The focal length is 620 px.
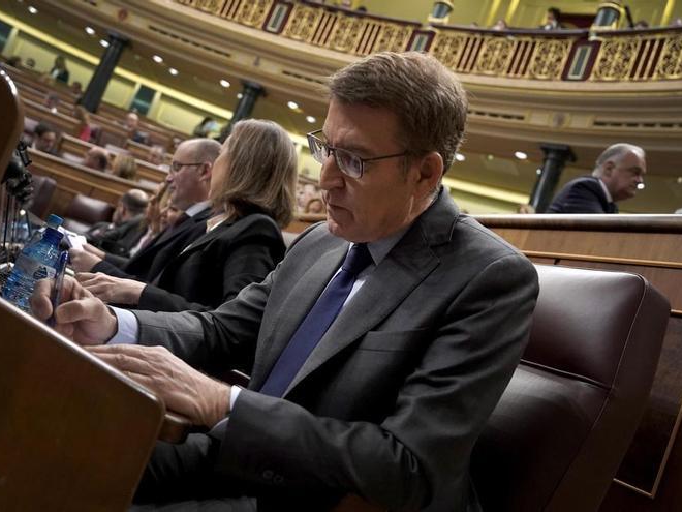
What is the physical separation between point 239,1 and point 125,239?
953 cm

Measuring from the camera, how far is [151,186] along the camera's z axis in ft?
20.5

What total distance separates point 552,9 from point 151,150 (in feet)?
28.0

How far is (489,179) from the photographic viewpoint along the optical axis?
12646 mm

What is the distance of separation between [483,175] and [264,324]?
11.8 meters

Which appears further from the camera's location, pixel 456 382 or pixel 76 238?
pixel 76 238

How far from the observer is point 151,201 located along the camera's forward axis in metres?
3.22

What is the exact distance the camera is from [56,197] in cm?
538

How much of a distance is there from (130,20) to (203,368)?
12.5 metres

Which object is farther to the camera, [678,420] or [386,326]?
[678,420]

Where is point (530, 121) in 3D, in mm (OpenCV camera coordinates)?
(2766, -1964, 9259)

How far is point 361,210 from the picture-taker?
108cm

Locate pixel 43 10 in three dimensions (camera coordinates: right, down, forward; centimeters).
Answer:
(-638, -526, 1312)

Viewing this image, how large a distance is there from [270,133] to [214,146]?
62 cm

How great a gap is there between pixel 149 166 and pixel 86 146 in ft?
2.53

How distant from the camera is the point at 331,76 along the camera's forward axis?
1.11 m

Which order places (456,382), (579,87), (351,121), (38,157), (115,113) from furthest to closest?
(115,113)
(579,87)
(38,157)
(351,121)
(456,382)

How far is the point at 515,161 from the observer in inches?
438

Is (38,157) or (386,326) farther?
(38,157)

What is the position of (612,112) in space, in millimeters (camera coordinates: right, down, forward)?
(3551, -1884, 8356)

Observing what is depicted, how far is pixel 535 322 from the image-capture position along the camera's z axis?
3.77 feet

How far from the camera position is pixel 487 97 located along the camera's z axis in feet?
31.6

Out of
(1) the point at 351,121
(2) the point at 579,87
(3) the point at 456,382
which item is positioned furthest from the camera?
(2) the point at 579,87
